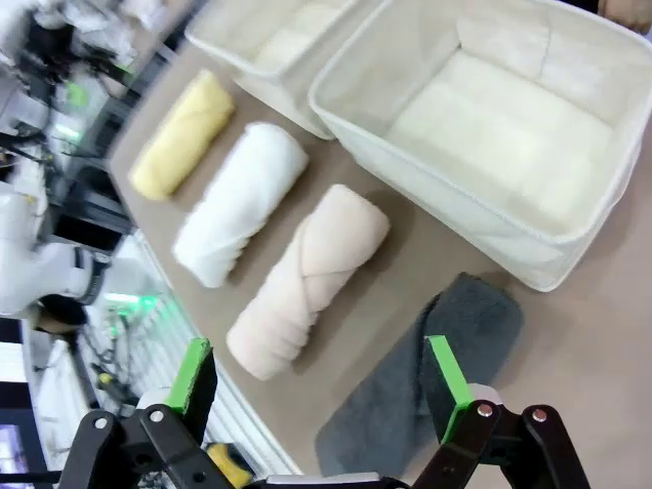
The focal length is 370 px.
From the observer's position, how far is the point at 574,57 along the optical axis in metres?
0.275

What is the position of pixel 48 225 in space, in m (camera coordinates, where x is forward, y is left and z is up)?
(1.478, 1.367, 0.104)

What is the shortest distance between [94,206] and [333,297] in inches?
75.58

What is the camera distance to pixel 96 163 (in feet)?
5.008

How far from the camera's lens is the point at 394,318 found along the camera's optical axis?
1.219 ft

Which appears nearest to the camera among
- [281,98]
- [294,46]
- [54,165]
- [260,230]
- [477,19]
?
[477,19]

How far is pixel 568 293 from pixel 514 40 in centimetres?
27.2

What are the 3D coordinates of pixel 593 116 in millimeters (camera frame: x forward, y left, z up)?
(312, -288, 140)

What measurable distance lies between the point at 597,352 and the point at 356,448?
0.234 metres

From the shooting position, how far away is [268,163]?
42.9 cm

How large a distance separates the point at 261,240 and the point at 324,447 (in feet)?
0.903

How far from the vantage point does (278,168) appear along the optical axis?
1.422 feet

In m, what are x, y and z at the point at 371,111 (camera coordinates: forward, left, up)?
(0.402, -0.051, 0.151)

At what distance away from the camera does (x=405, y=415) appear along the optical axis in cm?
26.2

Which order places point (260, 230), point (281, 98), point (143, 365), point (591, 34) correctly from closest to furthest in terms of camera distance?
point (591, 34), point (281, 98), point (260, 230), point (143, 365)

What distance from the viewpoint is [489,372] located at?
25.9cm

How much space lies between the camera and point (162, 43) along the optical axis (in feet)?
4.658

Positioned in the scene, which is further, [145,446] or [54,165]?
[54,165]

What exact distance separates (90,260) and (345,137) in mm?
656

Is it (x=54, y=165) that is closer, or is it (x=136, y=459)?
(x=136, y=459)

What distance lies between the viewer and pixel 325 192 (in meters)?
0.455

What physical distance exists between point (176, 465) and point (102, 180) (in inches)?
82.42

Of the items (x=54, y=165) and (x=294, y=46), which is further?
(x=54, y=165)
